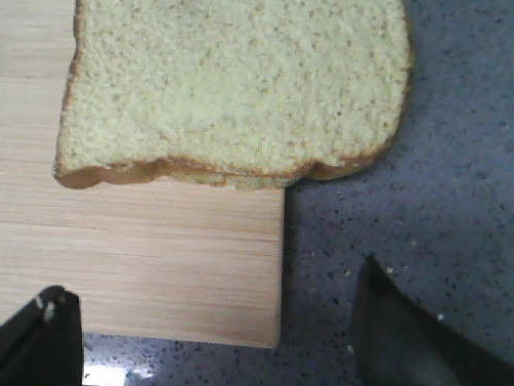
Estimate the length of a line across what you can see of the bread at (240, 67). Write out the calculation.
Real size: about 13.9 cm
Edge pixels: (71, 65), (409, 69)
Size in pixels = sqrt((409 - 71)^2 + (69 - 65)^2) = 338 px
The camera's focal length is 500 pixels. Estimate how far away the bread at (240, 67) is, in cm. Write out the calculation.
Depth = focal length * real size / size in pixels = 500 * 13.9 / 338 = 20.6 cm
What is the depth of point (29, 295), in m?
0.206
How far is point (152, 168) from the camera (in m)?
0.204
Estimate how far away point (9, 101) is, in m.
0.230
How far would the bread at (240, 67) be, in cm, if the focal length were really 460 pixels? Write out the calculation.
Depth = focal length * real size / size in pixels = 460 * 13.9 / 338 = 18.9 cm
